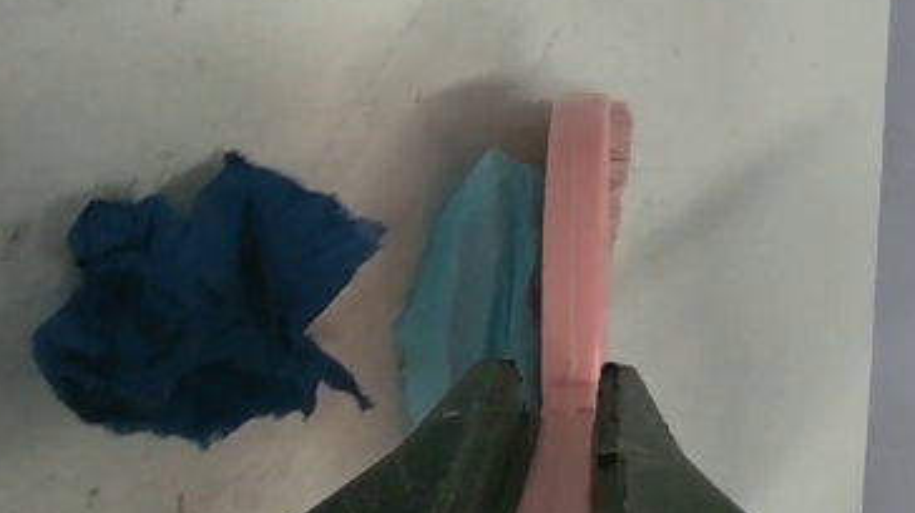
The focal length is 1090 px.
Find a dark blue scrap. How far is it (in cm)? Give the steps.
Location: (177, 355)
Edge pixels: (195, 437), (218, 177)
Size in pixels = √((218 - 195)² + (437 - 177)²) = 261 px
Actual size ≈ 4.0 cm
Distance = focal length × actual size / size in pixels = 1090 × 4.0 / 261 = 16.7 cm
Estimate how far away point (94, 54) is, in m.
0.15
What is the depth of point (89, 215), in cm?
15.7
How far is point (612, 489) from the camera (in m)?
0.10
